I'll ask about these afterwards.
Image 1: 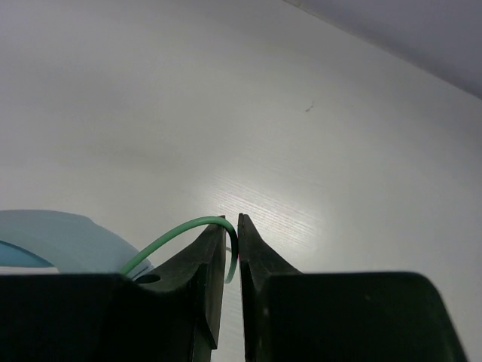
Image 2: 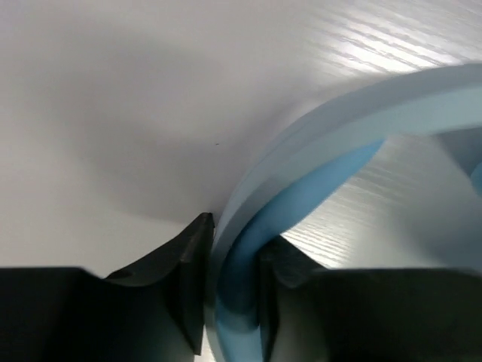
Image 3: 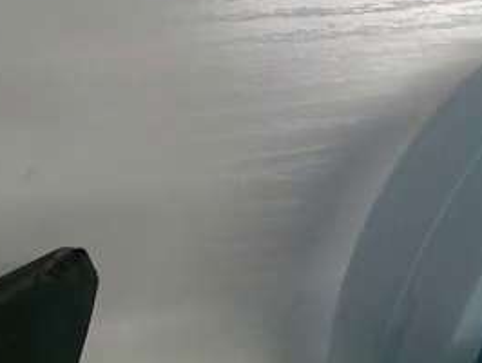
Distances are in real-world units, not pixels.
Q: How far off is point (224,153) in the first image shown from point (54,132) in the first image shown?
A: 8.7 inches
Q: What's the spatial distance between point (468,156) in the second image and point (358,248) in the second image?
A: 2.5 inches
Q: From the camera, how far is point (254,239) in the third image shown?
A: 7.4 inches
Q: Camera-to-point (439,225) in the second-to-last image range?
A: 5.6 inches
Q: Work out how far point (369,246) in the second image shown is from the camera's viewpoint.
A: 5.9 inches
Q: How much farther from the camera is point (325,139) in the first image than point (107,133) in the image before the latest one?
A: 13.1 inches
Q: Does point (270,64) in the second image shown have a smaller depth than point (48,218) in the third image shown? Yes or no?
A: yes
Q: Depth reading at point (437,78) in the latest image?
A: 7.4 inches
